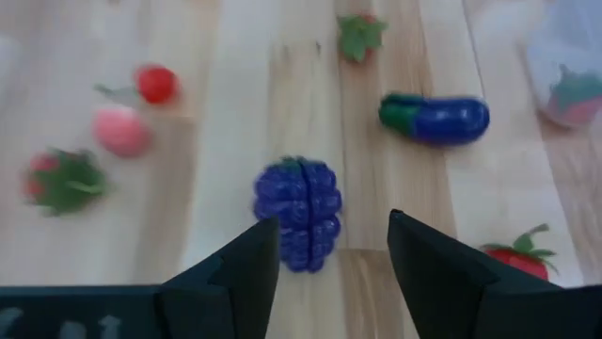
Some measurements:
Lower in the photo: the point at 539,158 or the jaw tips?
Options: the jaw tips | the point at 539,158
the jaw tips
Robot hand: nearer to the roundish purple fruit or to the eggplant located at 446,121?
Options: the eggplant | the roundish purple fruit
the roundish purple fruit
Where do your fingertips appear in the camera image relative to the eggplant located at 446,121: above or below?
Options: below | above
below
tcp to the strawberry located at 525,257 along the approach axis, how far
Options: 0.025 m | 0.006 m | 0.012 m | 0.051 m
0.051 m
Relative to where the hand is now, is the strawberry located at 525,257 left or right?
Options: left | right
right
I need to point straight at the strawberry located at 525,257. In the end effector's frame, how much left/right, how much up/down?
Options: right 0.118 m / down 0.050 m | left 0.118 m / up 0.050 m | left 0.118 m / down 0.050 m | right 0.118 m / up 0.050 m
right 0.118 m / down 0.050 m
